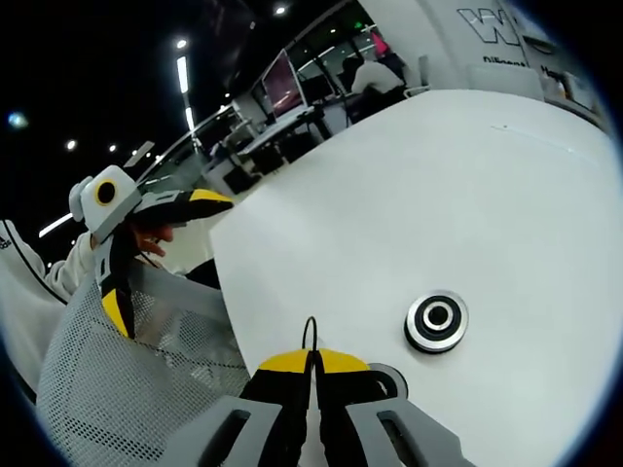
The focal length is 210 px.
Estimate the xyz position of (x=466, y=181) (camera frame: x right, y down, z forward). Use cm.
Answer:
(18.7, -8.2, 19.2)

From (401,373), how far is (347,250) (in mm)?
133

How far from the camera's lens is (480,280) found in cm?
11.9

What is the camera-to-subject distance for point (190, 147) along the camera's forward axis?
3921mm

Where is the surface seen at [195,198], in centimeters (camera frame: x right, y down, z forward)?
(-12.0, -5.0, 18.0)

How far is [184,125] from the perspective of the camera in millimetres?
3644

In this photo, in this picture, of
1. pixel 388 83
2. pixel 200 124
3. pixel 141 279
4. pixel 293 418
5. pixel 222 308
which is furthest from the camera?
pixel 200 124

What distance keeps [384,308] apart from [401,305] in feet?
0.04

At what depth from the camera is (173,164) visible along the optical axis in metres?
3.93

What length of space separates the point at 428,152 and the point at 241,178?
3784 mm

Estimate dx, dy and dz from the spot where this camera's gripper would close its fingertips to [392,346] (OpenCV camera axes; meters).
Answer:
(0.050, 0.007, -0.002)

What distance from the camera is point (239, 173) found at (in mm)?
3487

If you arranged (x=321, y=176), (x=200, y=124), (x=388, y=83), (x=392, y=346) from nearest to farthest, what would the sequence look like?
(x=392, y=346) < (x=321, y=176) < (x=388, y=83) < (x=200, y=124)

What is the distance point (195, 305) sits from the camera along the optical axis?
242 mm

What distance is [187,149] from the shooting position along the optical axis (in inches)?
154.39

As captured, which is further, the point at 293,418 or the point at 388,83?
the point at 388,83

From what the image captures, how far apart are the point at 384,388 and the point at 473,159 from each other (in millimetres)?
308

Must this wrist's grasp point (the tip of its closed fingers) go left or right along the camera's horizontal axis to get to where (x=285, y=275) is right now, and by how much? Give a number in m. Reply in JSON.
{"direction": "left", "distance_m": 0.036}

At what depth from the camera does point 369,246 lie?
0.20 meters

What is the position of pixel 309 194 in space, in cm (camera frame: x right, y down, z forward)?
(-0.9, -9.3, 34.7)

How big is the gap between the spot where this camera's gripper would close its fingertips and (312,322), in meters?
0.04

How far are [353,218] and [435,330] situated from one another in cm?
16.9

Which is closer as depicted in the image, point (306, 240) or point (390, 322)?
point (390, 322)

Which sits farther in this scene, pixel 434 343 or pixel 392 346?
pixel 392 346

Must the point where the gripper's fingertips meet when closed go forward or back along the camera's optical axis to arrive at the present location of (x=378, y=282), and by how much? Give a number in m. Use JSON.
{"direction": "forward", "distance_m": 0.042}

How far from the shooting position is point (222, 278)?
0.29 meters

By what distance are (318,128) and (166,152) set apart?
5.14 meters
